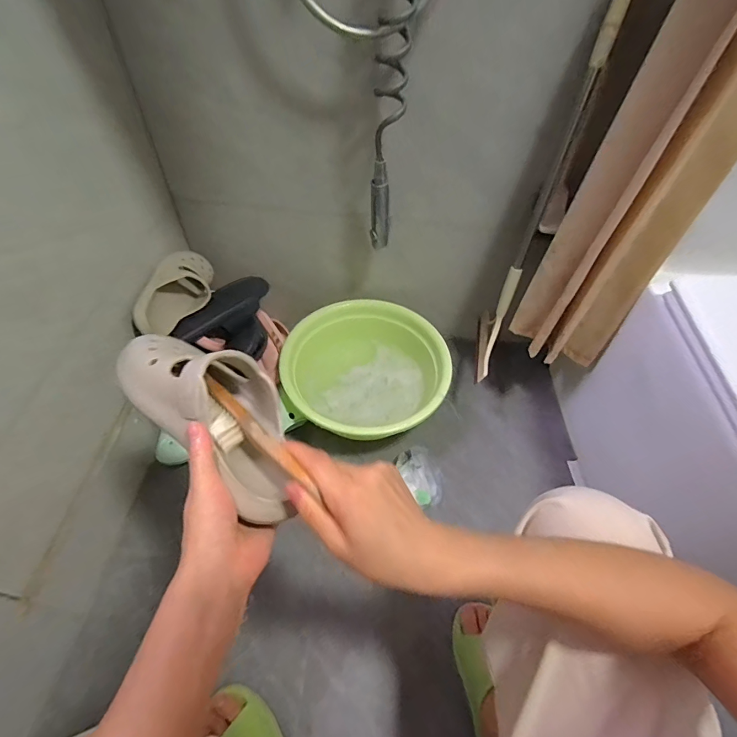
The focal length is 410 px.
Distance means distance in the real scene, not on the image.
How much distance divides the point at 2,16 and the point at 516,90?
693 mm

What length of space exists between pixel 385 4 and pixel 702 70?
40.5 centimetres

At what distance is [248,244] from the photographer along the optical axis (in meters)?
0.920

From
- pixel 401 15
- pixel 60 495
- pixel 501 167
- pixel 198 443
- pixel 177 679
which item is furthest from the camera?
pixel 501 167

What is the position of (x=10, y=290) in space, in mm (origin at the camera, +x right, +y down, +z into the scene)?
(-459, -99, 523)

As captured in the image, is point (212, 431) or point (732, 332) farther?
point (732, 332)

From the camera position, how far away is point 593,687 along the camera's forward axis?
338 mm

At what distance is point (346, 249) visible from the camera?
913mm

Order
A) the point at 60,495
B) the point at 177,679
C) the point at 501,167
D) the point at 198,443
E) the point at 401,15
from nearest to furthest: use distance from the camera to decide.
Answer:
1. the point at 177,679
2. the point at 198,443
3. the point at 401,15
4. the point at 60,495
5. the point at 501,167

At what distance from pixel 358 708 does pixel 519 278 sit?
0.794 meters

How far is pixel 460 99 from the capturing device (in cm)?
71.0

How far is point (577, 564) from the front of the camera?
311 millimetres

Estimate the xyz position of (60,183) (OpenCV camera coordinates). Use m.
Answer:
(-0.444, -0.267, 0.589)

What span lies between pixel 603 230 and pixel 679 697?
1.984 ft

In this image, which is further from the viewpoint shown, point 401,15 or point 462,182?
point 462,182

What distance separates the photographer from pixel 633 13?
56.3cm

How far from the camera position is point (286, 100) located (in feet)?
2.271

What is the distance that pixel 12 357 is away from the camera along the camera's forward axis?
52.7 centimetres

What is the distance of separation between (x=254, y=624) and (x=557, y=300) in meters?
0.779

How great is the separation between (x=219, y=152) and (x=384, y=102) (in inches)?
12.79

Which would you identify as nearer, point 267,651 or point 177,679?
point 177,679

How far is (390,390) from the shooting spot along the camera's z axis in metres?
0.955

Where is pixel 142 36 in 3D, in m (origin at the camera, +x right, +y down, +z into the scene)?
(-0.347, -0.510, 0.628)
